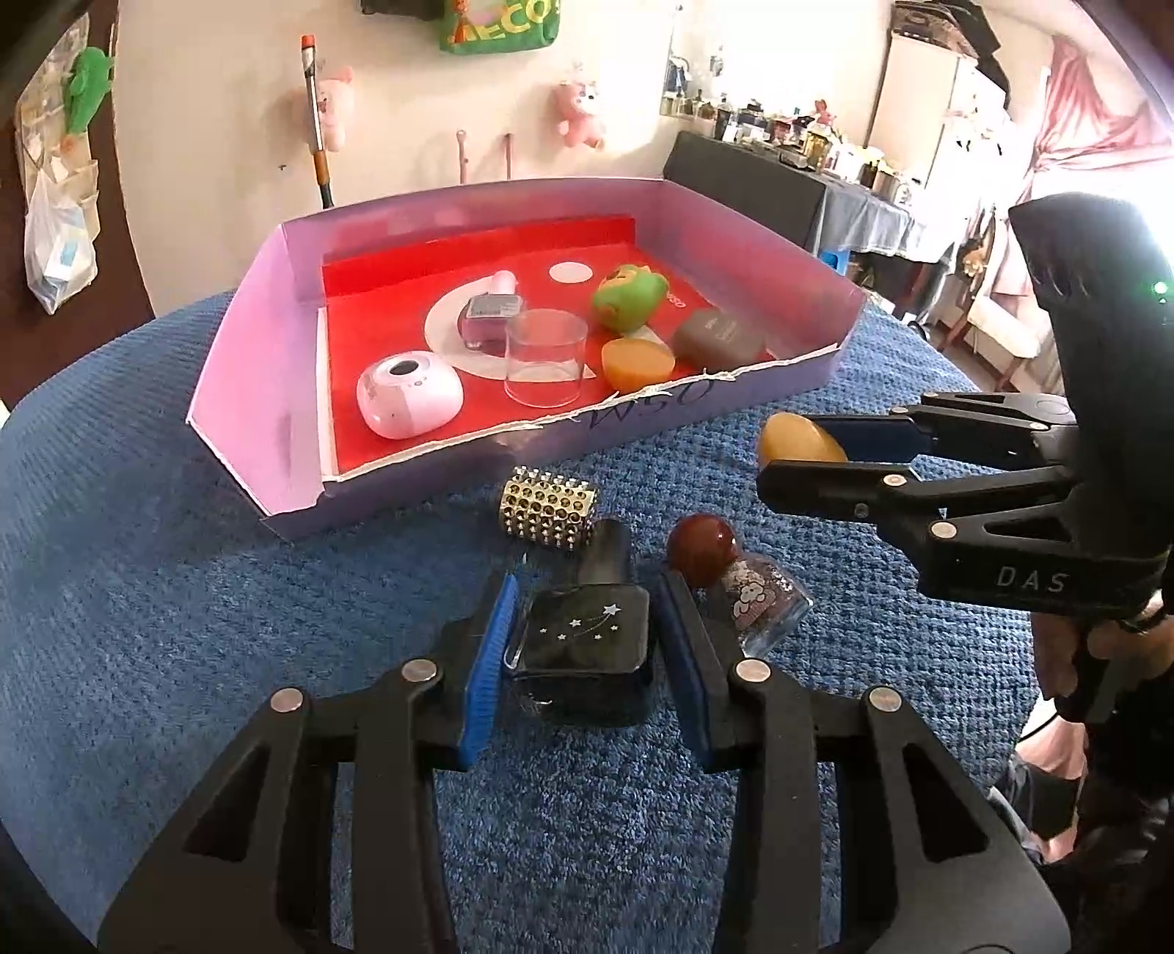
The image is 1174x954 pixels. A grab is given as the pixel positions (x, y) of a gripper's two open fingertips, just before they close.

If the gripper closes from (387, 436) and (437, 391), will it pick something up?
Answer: No

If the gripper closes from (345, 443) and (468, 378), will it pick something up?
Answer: Yes

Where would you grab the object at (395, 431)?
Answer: [[340, 427], [484, 393]]

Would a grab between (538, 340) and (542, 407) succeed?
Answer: Yes

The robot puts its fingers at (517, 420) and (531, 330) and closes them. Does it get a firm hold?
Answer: Yes

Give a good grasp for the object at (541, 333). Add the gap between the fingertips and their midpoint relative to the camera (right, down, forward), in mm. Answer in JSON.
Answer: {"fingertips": [[484, 368], [603, 374]], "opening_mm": 59, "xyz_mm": [-19, -48, 217]}

